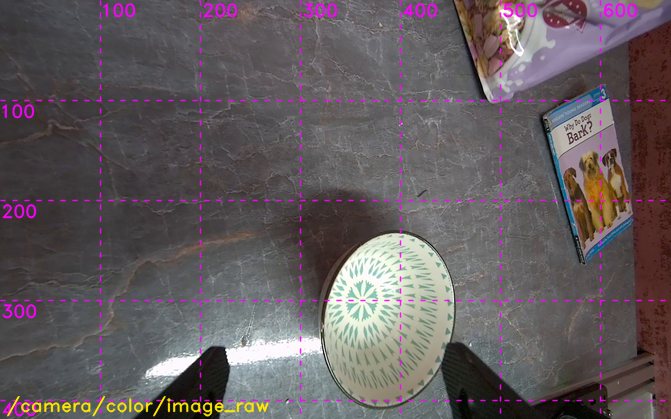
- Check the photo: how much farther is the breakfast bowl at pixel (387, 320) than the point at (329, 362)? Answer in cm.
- 7cm
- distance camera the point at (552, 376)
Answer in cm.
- 36cm
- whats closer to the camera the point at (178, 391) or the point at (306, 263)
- the point at (178, 391)
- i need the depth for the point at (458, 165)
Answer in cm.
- 30cm
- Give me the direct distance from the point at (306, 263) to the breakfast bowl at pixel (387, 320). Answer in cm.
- 9cm
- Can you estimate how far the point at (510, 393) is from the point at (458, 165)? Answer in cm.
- 27cm
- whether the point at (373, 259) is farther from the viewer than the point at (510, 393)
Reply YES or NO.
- YES
